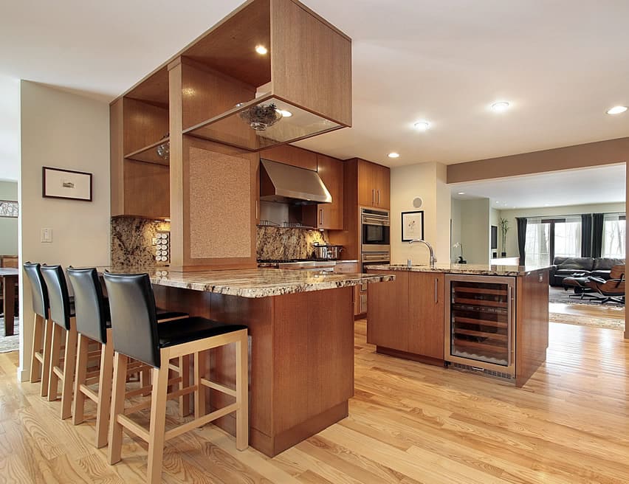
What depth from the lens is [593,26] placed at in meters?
2.24

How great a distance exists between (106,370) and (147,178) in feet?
6.82

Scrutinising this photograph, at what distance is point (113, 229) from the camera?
352 cm

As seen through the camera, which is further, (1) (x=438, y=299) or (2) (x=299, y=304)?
(1) (x=438, y=299)

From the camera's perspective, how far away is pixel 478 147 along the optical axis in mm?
4988

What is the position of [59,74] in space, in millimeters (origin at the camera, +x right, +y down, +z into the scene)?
(-1938, -1276, 2865)

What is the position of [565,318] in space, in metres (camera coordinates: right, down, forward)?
(3.73, 1.14, 5.61)

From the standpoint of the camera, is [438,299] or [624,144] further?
[624,144]

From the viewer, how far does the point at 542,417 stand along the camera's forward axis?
231 cm

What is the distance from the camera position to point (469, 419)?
2.29 metres

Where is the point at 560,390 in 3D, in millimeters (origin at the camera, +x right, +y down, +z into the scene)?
(1803, 1090, 2762)

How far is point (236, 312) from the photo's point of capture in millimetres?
2043

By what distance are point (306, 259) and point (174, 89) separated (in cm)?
340

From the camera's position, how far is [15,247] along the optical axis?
7.03 m

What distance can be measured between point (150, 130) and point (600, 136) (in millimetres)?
4979

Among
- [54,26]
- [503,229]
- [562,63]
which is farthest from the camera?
[503,229]

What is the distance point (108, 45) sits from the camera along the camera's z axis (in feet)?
8.02

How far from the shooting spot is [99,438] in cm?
192

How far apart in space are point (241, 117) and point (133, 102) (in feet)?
4.61

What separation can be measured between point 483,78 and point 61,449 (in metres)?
3.64

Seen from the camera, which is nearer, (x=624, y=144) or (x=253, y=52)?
(x=253, y=52)

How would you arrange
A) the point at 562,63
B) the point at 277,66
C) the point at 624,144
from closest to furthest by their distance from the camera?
the point at 277,66 → the point at 562,63 → the point at 624,144

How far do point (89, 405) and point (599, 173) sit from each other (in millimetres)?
7825
